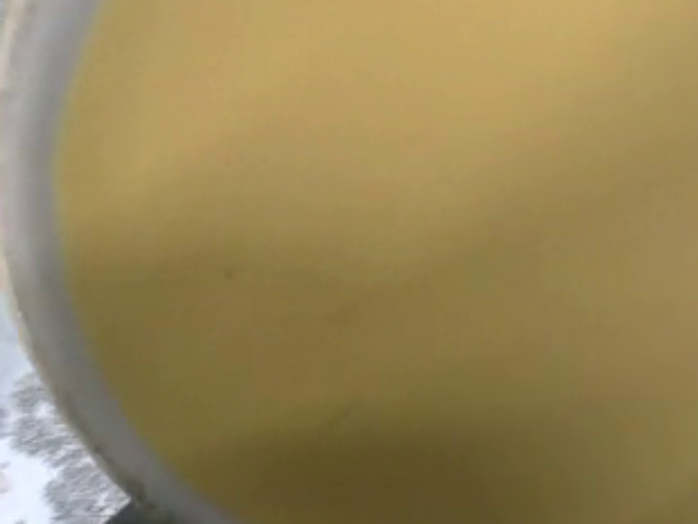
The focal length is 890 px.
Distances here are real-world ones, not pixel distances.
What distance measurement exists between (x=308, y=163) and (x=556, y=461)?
3.3cm

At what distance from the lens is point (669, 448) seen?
0.08 metres

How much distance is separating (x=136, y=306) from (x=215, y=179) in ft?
0.04

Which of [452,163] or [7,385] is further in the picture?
[7,385]

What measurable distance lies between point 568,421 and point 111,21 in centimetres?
5.1

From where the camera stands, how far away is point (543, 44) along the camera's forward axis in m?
0.07

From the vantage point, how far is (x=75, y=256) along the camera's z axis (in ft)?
0.25

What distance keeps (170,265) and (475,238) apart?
0.03m

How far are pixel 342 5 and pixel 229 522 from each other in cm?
4.7

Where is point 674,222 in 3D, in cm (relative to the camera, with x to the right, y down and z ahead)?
(2.6, -0.3, 7.5)

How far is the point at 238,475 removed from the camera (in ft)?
0.26

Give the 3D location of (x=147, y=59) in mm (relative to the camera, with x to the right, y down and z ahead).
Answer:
(-16, -16, 72)

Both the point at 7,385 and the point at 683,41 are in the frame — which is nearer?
the point at 683,41

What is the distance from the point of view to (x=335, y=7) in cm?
7.2

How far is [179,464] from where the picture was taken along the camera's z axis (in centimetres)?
7.9

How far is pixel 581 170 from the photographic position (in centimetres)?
7.4

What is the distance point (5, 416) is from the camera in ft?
0.95

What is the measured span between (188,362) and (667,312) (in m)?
0.04

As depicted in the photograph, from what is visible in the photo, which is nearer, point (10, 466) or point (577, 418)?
point (577, 418)

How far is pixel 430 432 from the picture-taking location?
78 mm

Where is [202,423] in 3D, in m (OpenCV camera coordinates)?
(-0.013, 0.015, 0.078)
